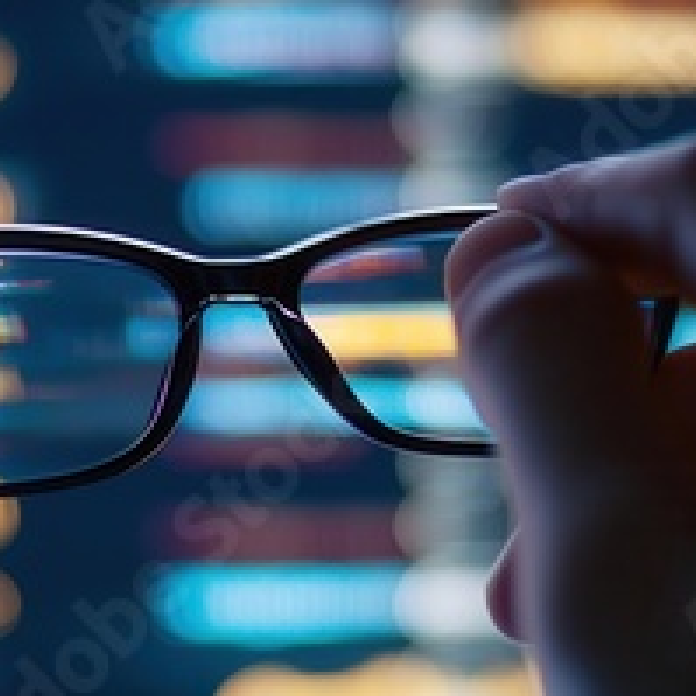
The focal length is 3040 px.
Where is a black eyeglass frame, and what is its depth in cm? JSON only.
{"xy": [173, 271], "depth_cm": 45.1}
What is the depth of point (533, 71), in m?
0.49
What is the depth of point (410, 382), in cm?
46.0
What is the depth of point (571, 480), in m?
0.33
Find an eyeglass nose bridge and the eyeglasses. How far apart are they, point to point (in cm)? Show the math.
Eyeglass nose bridge: at (243, 281), depth ≈ 44.8 cm
Eyeglasses: at (96, 348), depth ≈ 46.2 cm
Offset across the image ≈ 2.4 cm
Depth offset = 46.2 - 44.8 = 1.4 cm
Straight-line distance = √(offset across the image² + depth offset²) = √(2.4² + 1.4²) = 2.8 cm
